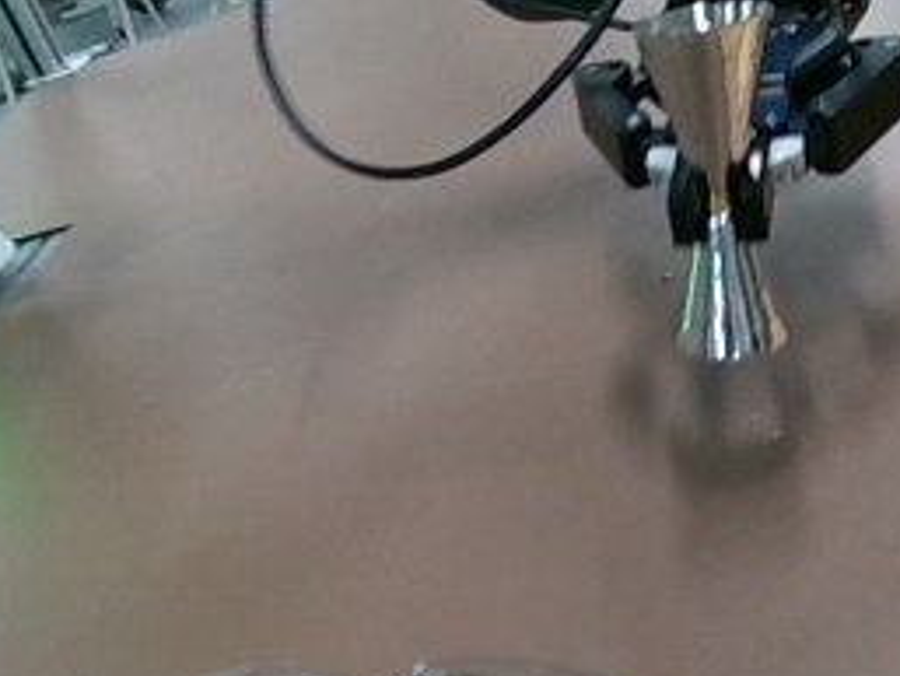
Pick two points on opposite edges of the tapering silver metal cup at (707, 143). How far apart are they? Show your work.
Physical size: about 12.3 cm
Endpoints: (703, 5), (715, 362)
Apparent size = sqrt((715 - 703)^2 + (362 - 5)^2) = 357 px
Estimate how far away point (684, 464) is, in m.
0.521
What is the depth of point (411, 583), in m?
0.516
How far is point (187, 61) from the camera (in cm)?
140.2
